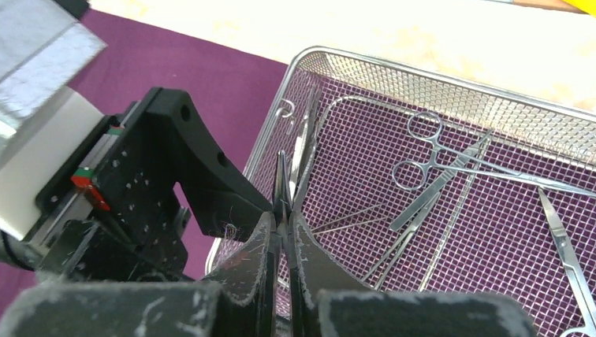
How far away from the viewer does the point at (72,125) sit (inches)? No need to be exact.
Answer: 5 inches
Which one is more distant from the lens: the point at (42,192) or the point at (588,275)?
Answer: the point at (588,275)
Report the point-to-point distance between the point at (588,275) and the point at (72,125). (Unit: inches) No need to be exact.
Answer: 14 inches
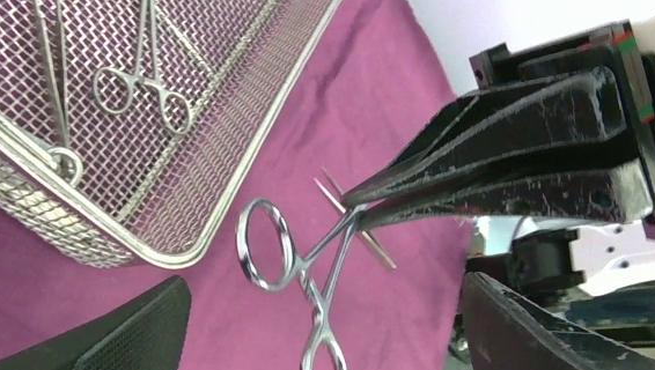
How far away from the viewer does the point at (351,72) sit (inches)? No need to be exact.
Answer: 21 inches
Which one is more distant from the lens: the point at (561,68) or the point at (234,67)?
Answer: the point at (234,67)
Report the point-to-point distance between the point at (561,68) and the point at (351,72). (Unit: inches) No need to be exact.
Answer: 14 inches
